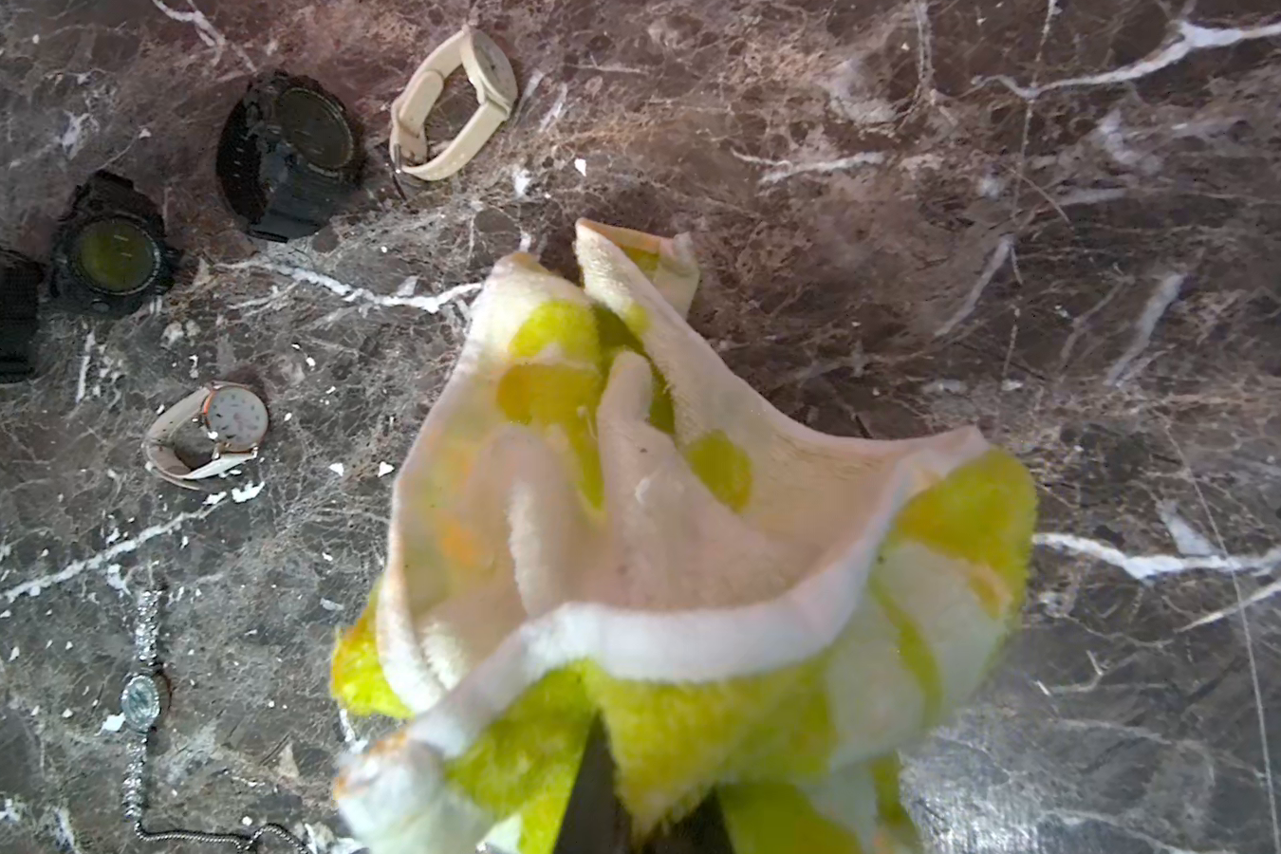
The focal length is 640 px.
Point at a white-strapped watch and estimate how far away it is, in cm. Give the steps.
Location: (474, 53)
Opposite edges: (398, 166), (500, 49)
Span in pixels = √((500 − 398)² + (166 − 49)²) = 155 px
Real span ≈ 7.1 cm
Depth = focal length × real span / span in pixels = 640 × 7.1 / 155 = 29.3 cm
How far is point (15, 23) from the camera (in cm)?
43.2
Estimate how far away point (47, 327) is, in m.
0.390
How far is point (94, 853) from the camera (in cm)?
33.5
